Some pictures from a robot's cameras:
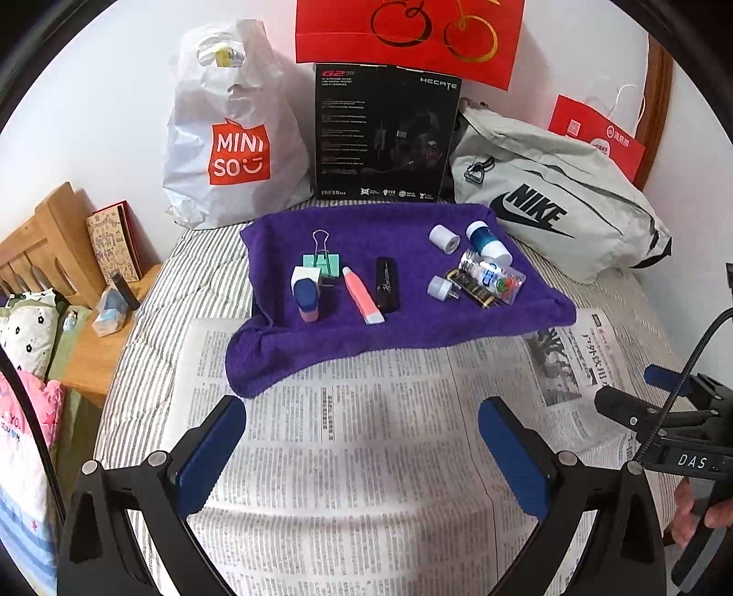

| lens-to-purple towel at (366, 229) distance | 37.2 cm. |
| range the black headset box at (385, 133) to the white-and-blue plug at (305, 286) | 27.1 cm. |
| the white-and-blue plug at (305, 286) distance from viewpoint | 26.0 cm. |
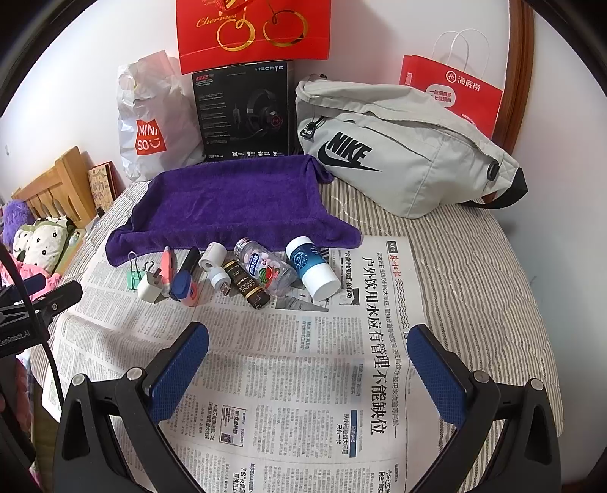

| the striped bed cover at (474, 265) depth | 29.9 cm. |
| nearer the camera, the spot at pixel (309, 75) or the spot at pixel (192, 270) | The spot at pixel (192, 270). |
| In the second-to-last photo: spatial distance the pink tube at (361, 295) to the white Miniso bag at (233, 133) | 25.9 cm. |
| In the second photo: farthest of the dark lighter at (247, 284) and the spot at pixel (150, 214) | The spot at pixel (150, 214). |
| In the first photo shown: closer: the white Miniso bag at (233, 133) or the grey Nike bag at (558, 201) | The white Miniso bag. |
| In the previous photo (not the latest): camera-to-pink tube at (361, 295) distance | 28.5 cm. |
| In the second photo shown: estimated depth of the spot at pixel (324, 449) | 15.6 cm. |
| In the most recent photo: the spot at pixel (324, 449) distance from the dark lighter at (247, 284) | 19.6 cm. |
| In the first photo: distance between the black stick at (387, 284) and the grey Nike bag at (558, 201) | 29.1 cm. |
